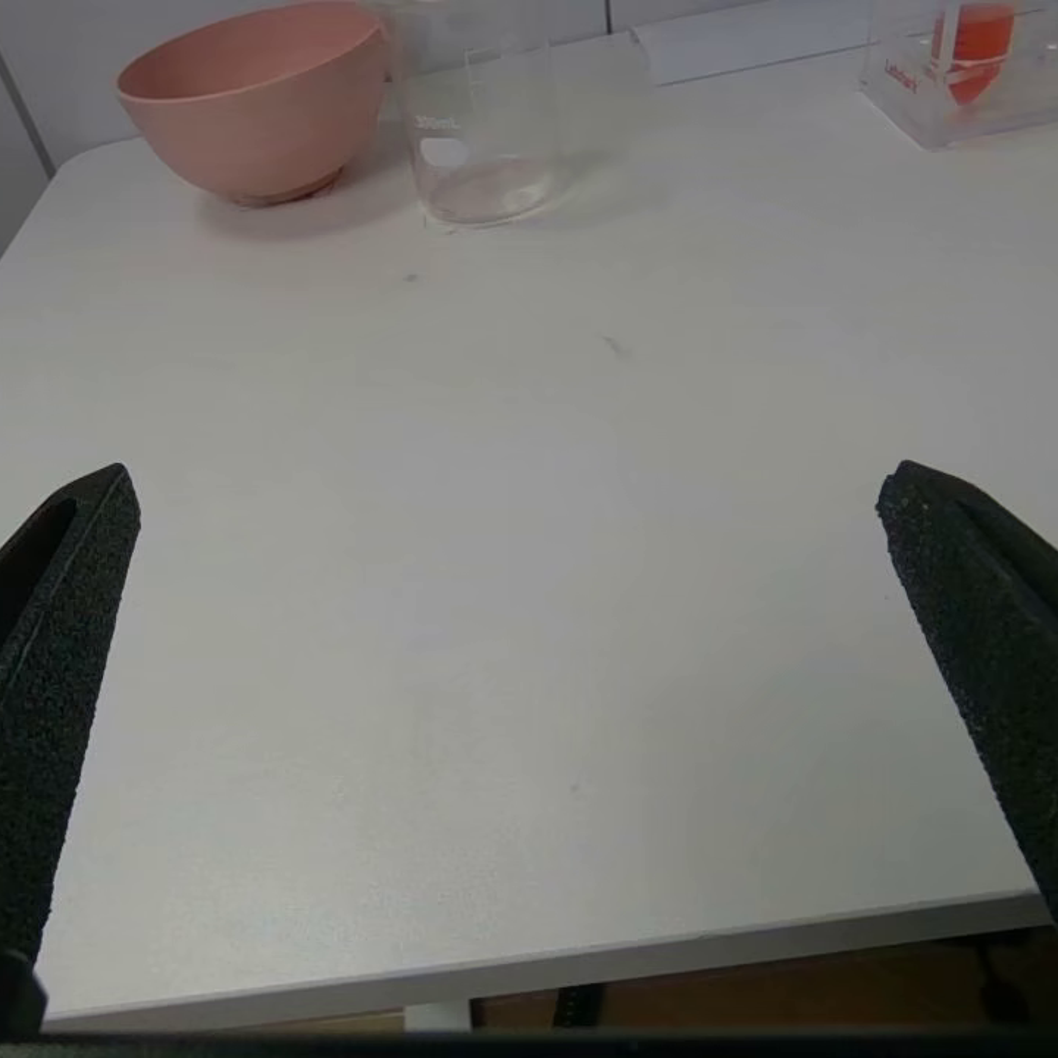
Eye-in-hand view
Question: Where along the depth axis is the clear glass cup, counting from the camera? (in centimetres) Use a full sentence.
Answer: In camera coordinates, the clear glass cup has a depth of 41.7 centimeters.

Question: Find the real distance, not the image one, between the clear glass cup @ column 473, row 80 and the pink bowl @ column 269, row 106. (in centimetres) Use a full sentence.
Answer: The pink bowl @ column 269, row 106 lies at a distance from the clear glass cup @ column 473, row 80 of about 10.7 centimeters.

